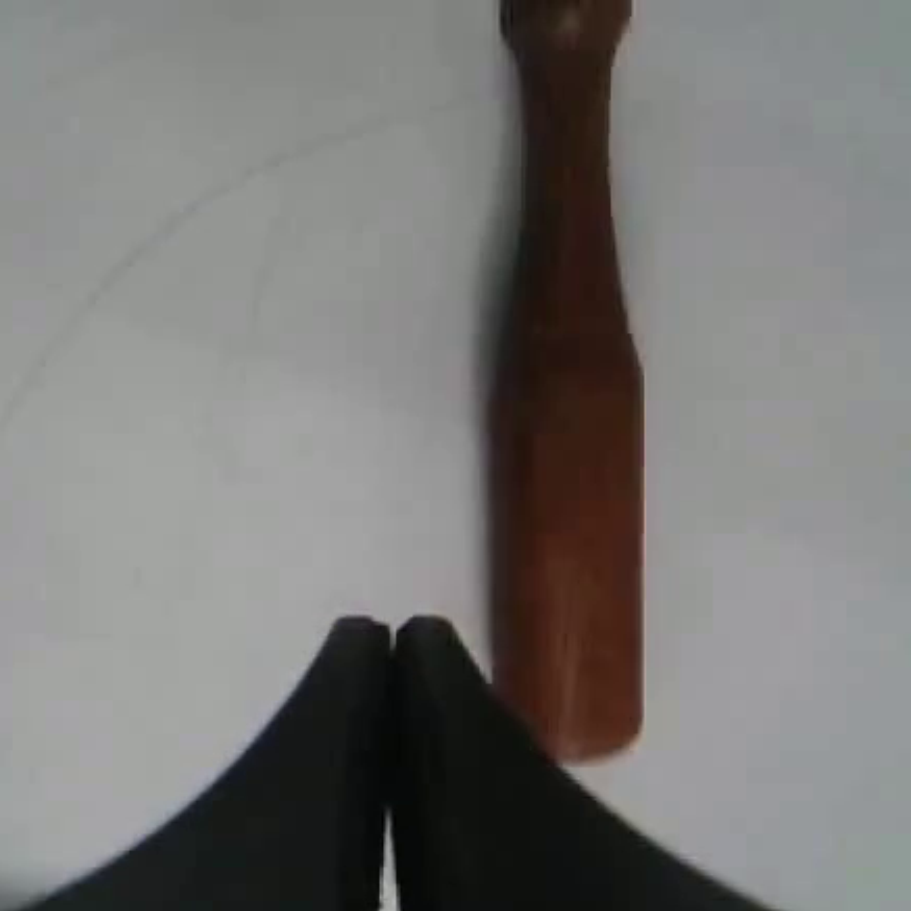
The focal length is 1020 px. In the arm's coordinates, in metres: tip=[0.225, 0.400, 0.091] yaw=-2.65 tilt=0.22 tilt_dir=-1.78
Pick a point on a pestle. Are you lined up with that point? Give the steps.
Pestle: at (568, 376)
Going straight down, the gripper lands at: (311, 534)
Offset right in the picture ≈ 0.044 m
Offset up in the picture ≈ 0.037 m
Picture right, in the arm's axes = (cos(yaw), sin(yaw)) = (cos(-2.65), sin(-2.65)) = (-0.882, -0.472)
Picture up, in the arm's axes = (-sin(yaw), cos(yaw)) = (0.472, -0.882)
Move = offset right * picture right + offset up * picture up = 0.044 * (-0.882, -0.472) + 0.037 * (0.472, -0.882) = (-0.021, -0.053) m
Goal = tip + move = (0.225, 0.400) + (-0.021, -0.053) = (0.204, 0.347) m
Length of the move = sqrt((-0.021)^2 + (-0.053)^2) = 0.057 m
Lined up (within 0.02 m)? 0.057 >= 0.02, so no
